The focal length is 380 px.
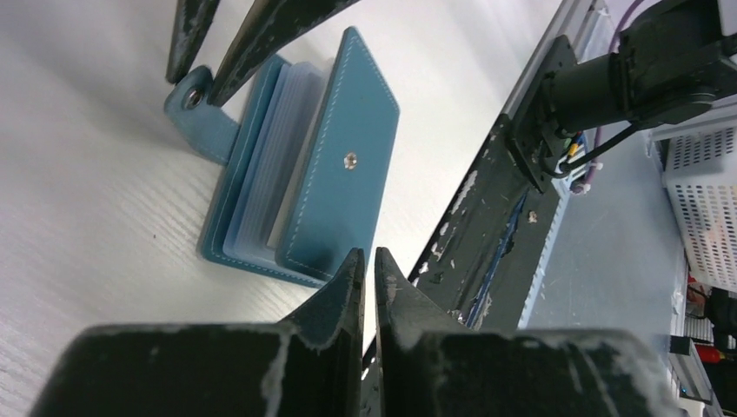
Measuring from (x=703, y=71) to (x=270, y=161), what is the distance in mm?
300

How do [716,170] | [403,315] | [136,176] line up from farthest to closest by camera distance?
1. [716,170]
2. [136,176]
3. [403,315]

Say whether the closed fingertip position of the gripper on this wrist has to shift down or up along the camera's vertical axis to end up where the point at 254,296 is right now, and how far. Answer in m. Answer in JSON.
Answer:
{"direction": "down", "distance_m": 0.020}

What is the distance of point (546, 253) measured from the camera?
0.345 meters

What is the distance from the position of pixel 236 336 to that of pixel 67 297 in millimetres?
131

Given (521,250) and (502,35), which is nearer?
(521,250)

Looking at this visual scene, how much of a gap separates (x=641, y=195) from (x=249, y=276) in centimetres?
60.8

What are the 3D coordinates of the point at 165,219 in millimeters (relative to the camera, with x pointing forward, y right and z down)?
(148, -83, 4)

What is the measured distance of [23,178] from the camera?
0.122 meters

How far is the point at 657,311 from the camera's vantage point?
0.552 meters

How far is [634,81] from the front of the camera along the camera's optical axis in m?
0.294

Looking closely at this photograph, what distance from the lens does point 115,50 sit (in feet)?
0.466

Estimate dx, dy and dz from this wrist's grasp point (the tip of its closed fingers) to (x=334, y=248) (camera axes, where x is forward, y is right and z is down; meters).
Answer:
(0.004, -0.014, -0.003)

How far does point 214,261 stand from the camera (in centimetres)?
15.7

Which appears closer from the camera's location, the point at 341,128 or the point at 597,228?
the point at 341,128

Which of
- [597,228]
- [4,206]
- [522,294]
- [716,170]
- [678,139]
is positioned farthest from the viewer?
[678,139]

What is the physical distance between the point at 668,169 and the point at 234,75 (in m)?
0.761

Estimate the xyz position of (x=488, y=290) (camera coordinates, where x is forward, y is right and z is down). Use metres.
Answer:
(0.280, 0.085, 0.060)

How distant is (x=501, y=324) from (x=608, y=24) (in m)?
0.507

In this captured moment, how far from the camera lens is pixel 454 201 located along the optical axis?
0.885ft

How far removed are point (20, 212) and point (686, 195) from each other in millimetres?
814

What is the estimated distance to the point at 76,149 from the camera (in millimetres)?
131

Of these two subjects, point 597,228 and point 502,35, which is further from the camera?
point 597,228

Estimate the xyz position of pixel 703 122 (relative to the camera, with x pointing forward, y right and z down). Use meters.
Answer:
(0.589, 0.522, -0.139)

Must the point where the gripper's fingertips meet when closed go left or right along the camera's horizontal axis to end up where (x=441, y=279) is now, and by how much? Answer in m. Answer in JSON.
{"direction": "right", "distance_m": 0.047}

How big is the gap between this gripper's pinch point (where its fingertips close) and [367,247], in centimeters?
2.5

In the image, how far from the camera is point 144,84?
0.148 meters
